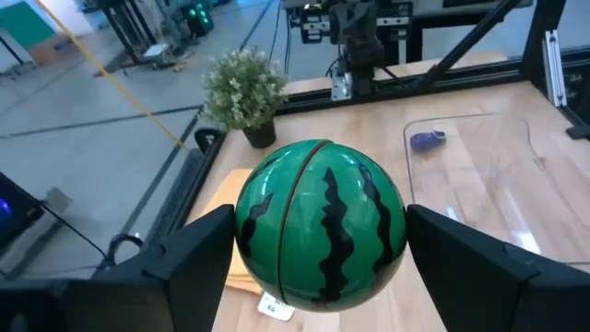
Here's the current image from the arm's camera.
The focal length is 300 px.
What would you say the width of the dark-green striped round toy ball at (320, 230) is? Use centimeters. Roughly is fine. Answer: around 6cm
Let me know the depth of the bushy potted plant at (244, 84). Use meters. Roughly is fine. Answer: around 0.56m
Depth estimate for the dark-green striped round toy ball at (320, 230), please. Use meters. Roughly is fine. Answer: around 0.09m
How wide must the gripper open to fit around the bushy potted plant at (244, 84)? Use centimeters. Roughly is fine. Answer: around 15cm
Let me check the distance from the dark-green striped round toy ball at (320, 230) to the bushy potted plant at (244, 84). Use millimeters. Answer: around 519mm
